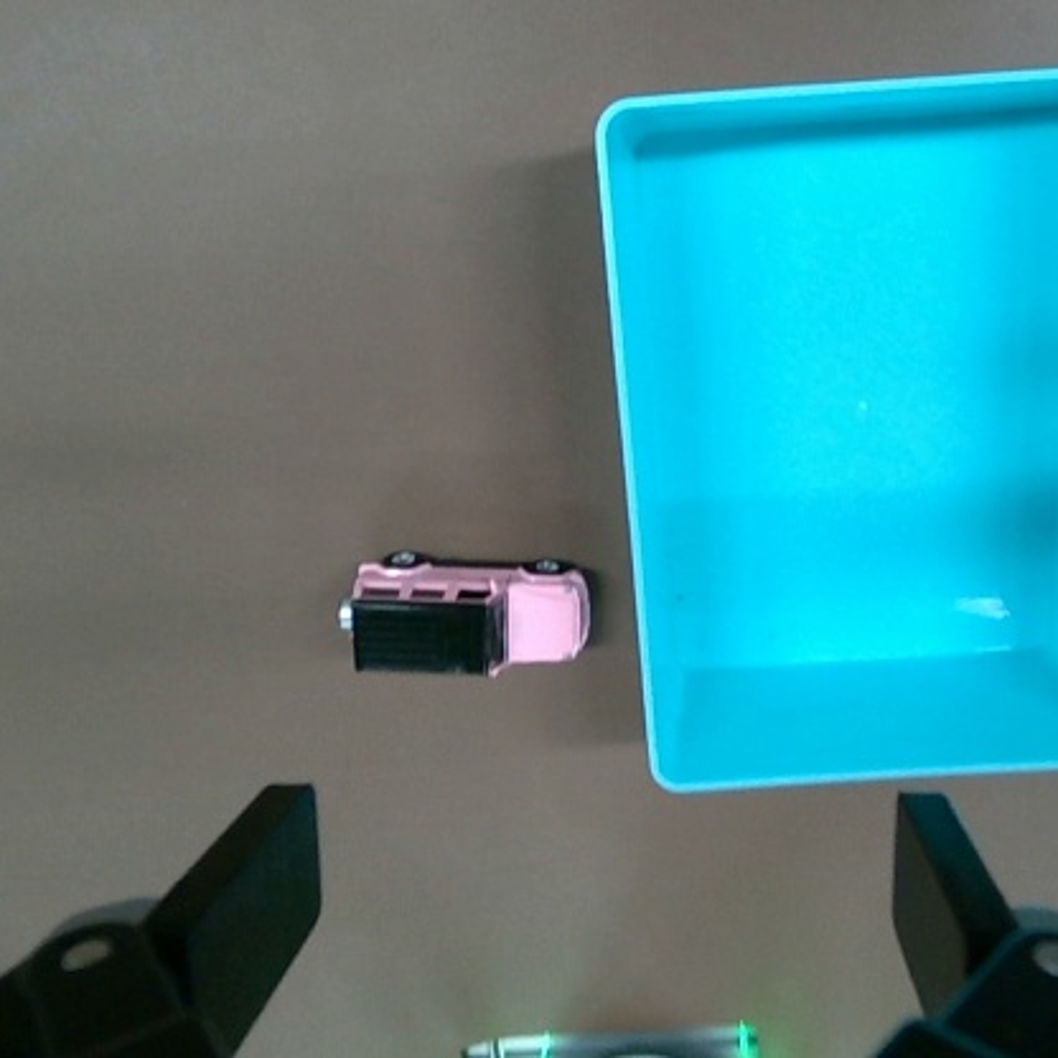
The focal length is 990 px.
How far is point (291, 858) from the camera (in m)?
0.141
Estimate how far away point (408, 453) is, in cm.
51.2
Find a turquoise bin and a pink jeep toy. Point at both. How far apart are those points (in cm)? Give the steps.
Turquoise bin: at (896, 293), depth ≈ 48.9 cm
Pink jeep toy: at (423, 614), depth ≈ 47.5 cm
Offset in the image plane ≈ 28.0 cm
Depth offset = 48.9 - 47.5 = 1.4 cm
Distance = √(offset in the image plane² + depth offset²) = √(28.0² + 1.4²) = 28.0 cm
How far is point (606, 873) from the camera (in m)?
0.585
